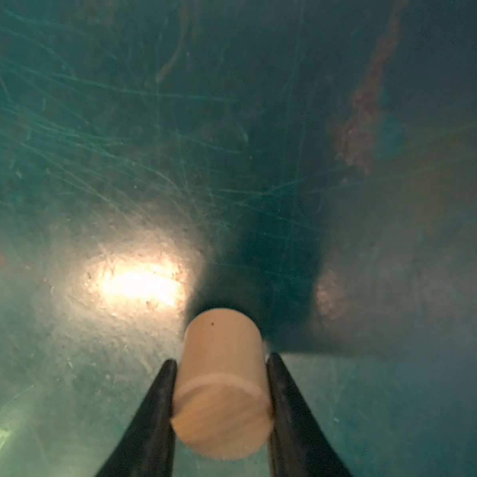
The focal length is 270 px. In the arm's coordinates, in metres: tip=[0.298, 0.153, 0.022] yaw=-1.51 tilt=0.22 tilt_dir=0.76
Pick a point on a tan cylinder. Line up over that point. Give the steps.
Tan cylinder: at (223, 403)
Going straight down, the gripper lands at: (210, 372)
Offset right in the picture ≈ 0.007 m
Offset up in the picture ≈ 0.010 m, after correcting for the viewing angle (in raw pixels, the point is below the landing spot)
Picture right, in the arm's axes = (cos(yaw), sin(yaw)) = (cos(-1.51), sin(-1.51)) = (0.061, -0.998)
Picture up, in the arm's axes = (-sin(yaw), cos(yaw)) = (0.998, 0.061)
Move = offset right * picture right + offset up * picture up = 0.007 * (0.061, -0.998) + 0.010 * (0.998, 0.061) = (0.010, -0.006) m
Goal = tip + move = (0.298, 0.153) + (0.010, -0.006) = (0.308, 0.147) m
Length of the move = sqrt(0.010^2 + (-0.006)^2) = 0.012 m
Lined up to begin with (within 0.02 m)? 0.012 < 0.02, so yes
